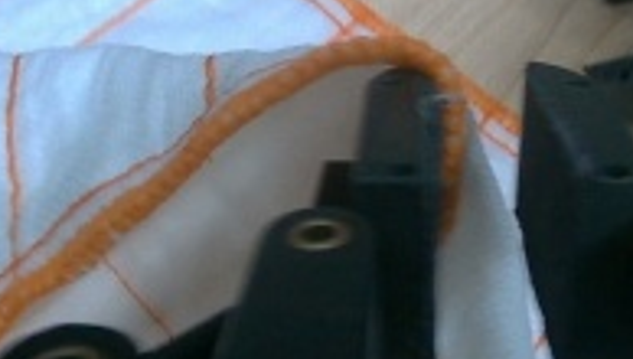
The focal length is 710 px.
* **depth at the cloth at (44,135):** 0.173 meters
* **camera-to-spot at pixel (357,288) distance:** 0.066 meters
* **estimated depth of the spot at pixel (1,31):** 0.192 meters
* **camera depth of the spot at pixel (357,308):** 0.063 meters
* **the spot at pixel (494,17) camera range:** 0.198 meters
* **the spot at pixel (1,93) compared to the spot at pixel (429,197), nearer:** the spot at pixel (429,197)
